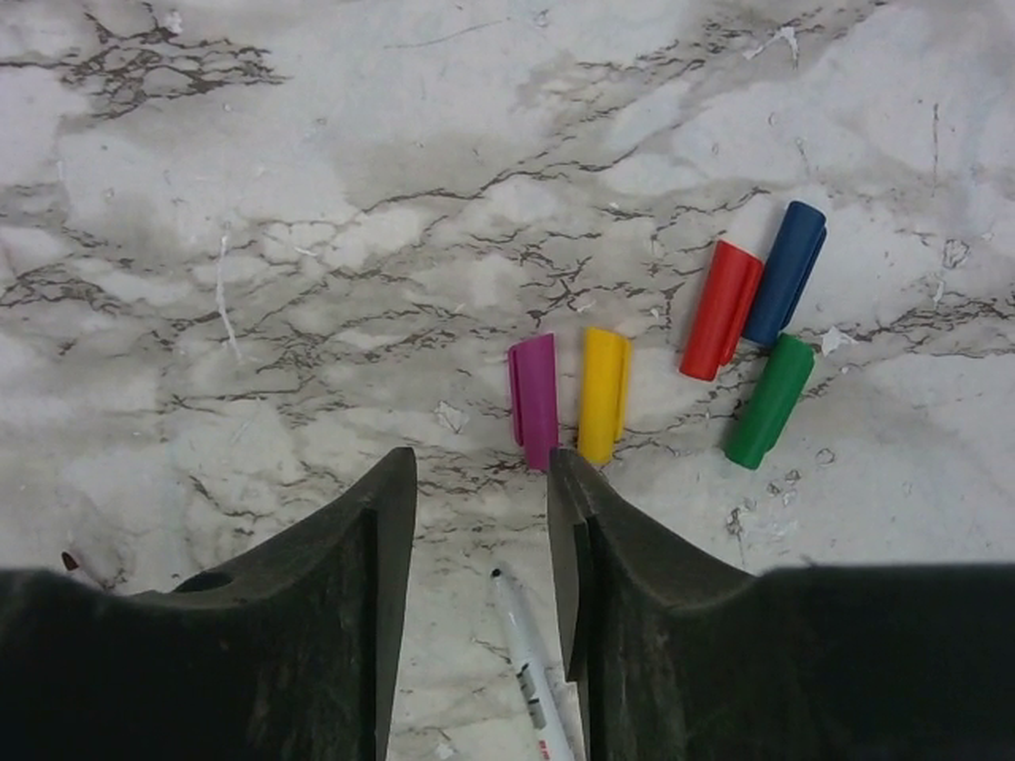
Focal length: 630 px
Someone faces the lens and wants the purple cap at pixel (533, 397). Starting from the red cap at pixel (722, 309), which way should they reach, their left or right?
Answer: Right.
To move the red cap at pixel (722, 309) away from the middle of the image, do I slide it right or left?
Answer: Right.
